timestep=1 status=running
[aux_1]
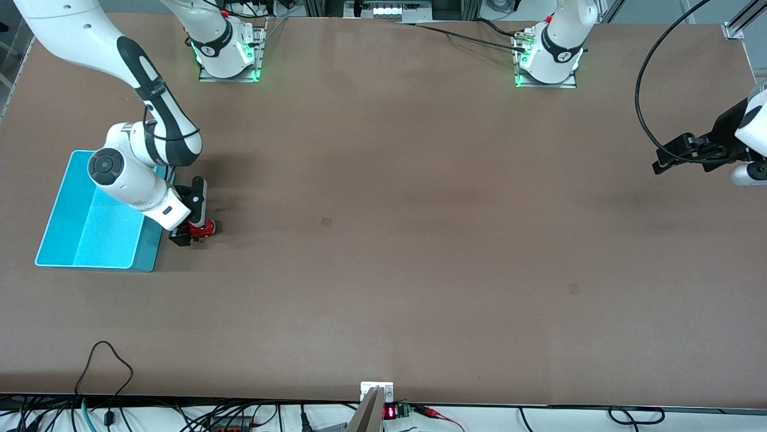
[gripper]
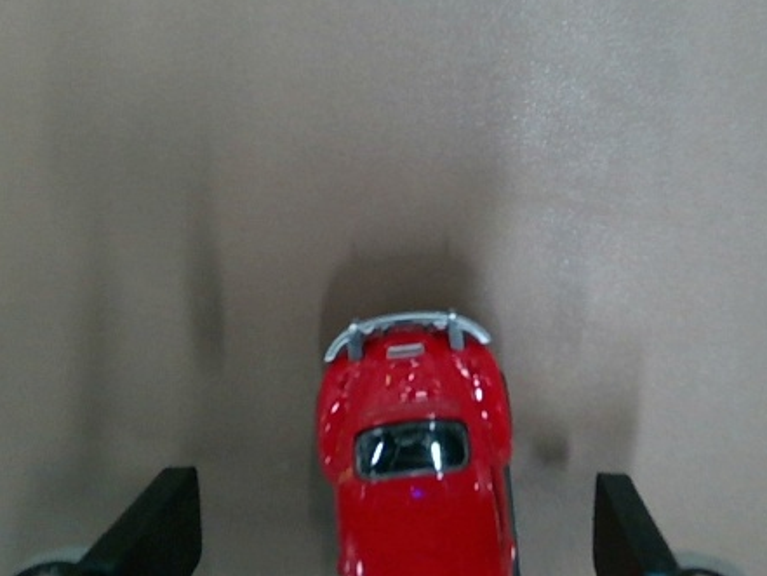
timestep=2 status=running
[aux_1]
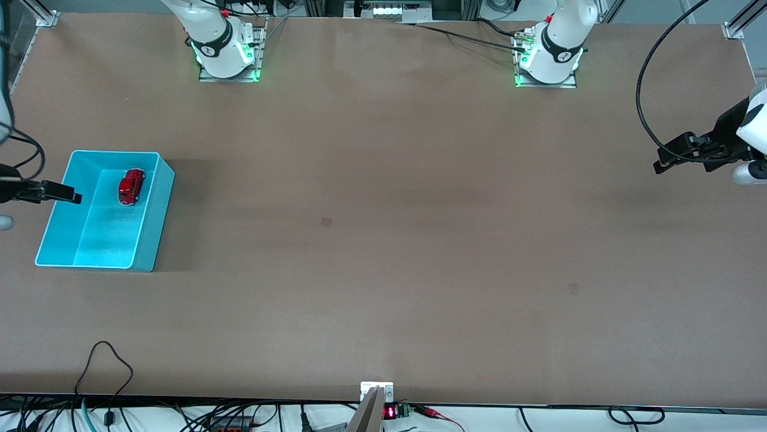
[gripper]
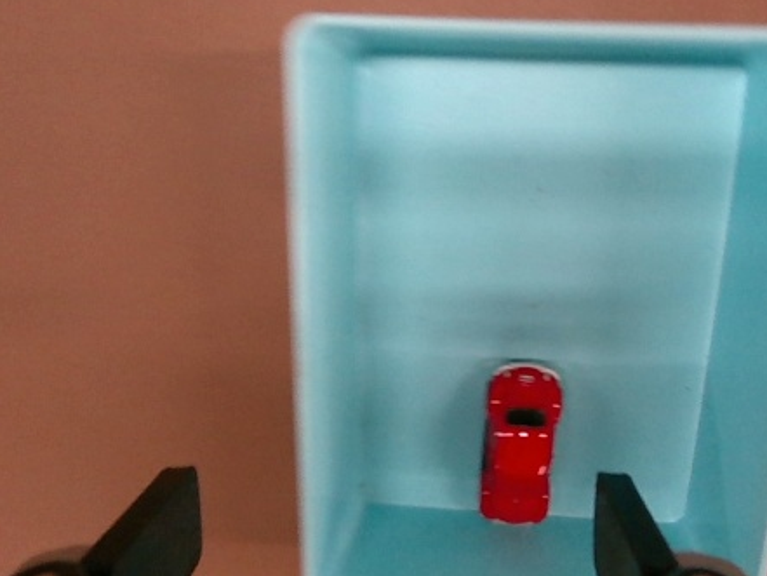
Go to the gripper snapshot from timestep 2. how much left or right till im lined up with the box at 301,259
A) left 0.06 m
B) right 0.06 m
A)
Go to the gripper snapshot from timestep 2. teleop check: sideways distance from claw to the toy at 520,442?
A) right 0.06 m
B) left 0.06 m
A)
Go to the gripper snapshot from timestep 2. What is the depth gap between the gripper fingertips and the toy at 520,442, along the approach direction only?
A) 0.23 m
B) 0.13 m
A)
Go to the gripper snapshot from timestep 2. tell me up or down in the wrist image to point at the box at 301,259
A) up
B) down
A)
